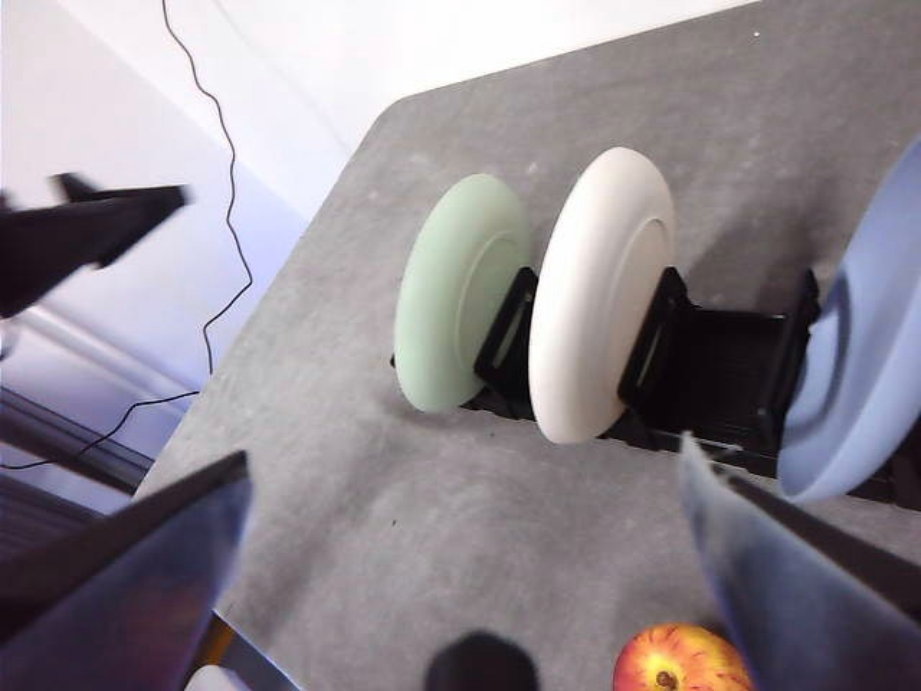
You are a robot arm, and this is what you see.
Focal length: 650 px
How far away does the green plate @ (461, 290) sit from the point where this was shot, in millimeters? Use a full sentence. In camera coordinates, the green plate @ (461, 290) has a depth of 473mm.
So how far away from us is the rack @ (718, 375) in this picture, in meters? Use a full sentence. The depth of the rack @ (718, 375) is 0.480m.
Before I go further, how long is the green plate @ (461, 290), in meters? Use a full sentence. The longest side of the green plate @ (461, 290) is approximately 0.185m.
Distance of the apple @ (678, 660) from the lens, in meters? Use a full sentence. The range from the camera to the apple @ (678, 660) is 0.346m.
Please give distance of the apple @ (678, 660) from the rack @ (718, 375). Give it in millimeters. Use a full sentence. The apple @ (678, 660) and the rack @ (718, 375) are 210mm apart.
